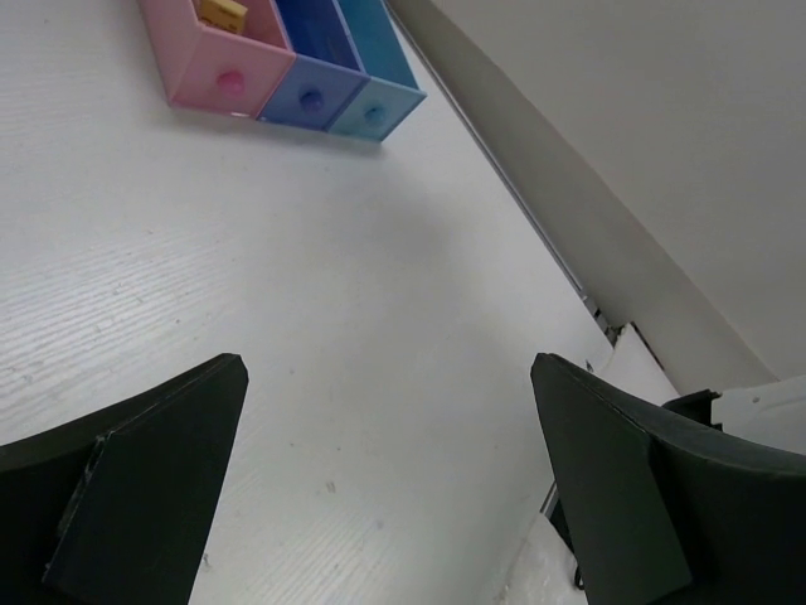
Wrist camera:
[request] How deep is the pink bin near <222, 72> relative to the fingertips, in the gripper's pointing direction in mm? Answer in a sentence.
[reply] Along the gripper's pointing direction, the pink bin near <222, 72> lies ahead of the fingertips by 283 millimeters.
[request] Determine if the pink bin near <222, 72> is positioned left of the end effector.
[reply] yes
